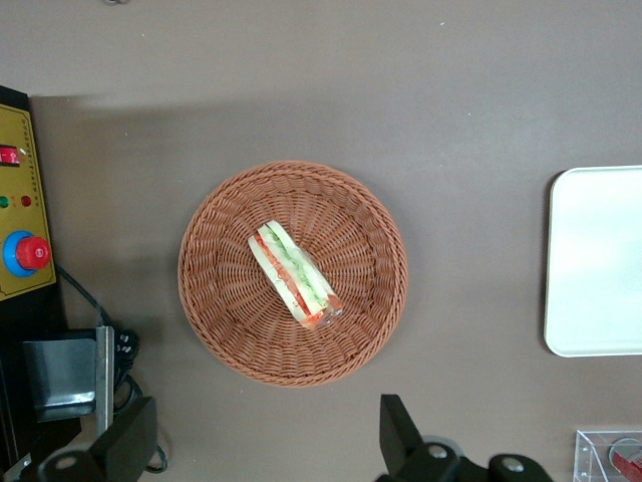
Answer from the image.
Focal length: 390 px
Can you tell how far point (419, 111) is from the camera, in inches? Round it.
~20 in.

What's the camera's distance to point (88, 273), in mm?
~552 mm.

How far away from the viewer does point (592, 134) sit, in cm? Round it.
~51 cm.

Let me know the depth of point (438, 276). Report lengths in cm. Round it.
~55 cm.

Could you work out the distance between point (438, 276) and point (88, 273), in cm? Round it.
~50 cm.

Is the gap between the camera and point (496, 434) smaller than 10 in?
No.

